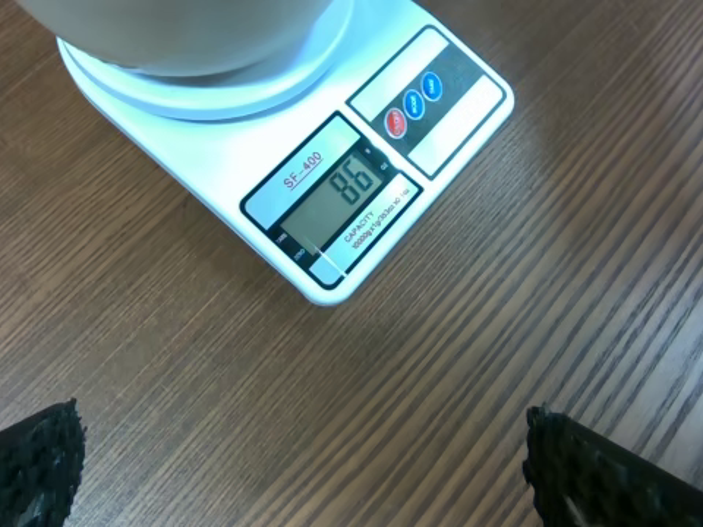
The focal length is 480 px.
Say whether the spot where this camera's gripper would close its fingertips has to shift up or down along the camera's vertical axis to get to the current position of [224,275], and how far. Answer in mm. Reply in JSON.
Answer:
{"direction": "up", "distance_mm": 28}

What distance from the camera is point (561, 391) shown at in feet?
0.732

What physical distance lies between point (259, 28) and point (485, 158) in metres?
0.136

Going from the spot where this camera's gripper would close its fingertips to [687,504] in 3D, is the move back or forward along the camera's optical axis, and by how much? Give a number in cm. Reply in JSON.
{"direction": "back", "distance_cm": 3.1}

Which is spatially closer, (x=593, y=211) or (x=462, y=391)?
(x=462, y=391)

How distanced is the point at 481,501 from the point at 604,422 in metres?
0.068

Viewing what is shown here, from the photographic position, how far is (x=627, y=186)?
0.260 meters

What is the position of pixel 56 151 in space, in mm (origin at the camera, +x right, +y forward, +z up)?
(-144, 221, 55)

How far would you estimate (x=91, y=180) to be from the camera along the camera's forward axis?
0.720 feet

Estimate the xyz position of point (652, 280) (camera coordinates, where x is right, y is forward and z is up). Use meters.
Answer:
(0.149, 0.246, -0.008)

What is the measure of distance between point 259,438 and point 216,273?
0.248 feet

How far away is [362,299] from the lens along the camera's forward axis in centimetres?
22.2

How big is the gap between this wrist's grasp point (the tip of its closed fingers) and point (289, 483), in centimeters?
11.7

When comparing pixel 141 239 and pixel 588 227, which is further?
pixel 588 227

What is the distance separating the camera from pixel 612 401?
0.225 metres

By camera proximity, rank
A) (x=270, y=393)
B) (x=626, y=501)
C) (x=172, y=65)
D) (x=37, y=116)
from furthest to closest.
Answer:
(x=37, y=116), (x=270, y=393), (x=172, y=65), (x=626, y=501)

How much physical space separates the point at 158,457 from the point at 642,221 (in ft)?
0.849

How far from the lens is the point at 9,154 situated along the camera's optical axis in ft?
0.713

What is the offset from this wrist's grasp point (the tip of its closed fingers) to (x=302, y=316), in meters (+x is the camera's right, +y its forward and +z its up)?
(-0.014, 0.121, 0.010)

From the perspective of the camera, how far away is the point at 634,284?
0.244 meters

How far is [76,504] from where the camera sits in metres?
0.181

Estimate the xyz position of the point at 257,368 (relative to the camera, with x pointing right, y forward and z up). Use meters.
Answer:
(-0.042, 0.206, -0.046)

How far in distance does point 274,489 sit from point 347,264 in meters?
0.099

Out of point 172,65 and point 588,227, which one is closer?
point 172,65

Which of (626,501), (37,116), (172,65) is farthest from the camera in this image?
(37,116)

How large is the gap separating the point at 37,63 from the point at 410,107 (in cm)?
19.3

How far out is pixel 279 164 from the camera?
0.211 meters
